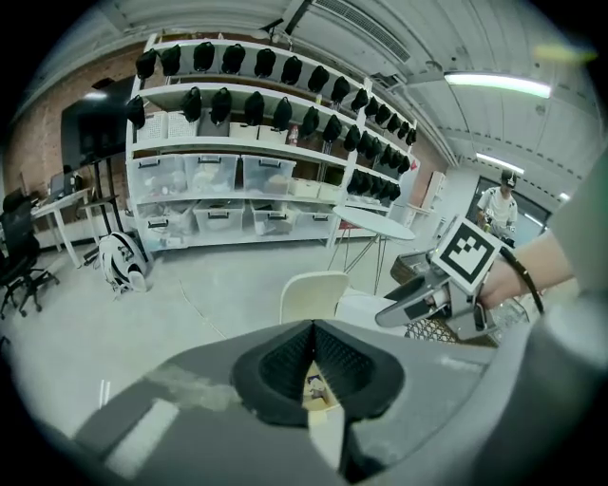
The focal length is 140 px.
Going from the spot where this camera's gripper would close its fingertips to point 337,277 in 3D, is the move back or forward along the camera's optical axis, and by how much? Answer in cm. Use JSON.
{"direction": "forward", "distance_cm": 23.2}

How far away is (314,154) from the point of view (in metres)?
1.147

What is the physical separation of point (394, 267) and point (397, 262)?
0.062ft

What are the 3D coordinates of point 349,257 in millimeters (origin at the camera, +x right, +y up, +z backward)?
(490, -107, -1688)

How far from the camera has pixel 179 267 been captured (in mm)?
1006

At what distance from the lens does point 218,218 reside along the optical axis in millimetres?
1056

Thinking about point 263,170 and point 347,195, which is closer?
point 263,170

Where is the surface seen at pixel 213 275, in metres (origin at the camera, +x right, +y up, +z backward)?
(-0.781, -0.221, -1.040)

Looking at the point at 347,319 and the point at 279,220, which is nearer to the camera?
the point at 347,319

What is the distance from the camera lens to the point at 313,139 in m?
1.596

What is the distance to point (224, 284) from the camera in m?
0.996

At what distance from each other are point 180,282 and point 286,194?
3.748ft

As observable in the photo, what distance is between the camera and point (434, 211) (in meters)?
3.379

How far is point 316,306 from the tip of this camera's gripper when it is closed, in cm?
28.5

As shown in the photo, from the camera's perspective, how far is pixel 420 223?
9.573ft

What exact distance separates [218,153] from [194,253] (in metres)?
1.069

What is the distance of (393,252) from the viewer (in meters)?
2.036

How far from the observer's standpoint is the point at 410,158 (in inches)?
64.28

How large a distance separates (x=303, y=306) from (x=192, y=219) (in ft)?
4.410

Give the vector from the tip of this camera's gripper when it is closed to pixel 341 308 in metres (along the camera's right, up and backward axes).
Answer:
(0.048, -0.048, -0.118)

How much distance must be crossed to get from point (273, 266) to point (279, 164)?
0.875 meters

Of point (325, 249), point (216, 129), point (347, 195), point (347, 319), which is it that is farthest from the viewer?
point (325, 249)

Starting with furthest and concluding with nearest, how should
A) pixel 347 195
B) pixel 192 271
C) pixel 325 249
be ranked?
pixel 325 249
pixel 347 195
pixel 192 271

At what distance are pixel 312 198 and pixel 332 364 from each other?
139.3 cm

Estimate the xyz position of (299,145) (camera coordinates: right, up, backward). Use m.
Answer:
(-0.112, 1.318, -1.591)

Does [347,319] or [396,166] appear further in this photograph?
[396,166]

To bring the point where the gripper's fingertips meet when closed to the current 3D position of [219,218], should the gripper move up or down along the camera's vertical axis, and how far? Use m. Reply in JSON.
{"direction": "up", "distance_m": 0.304}
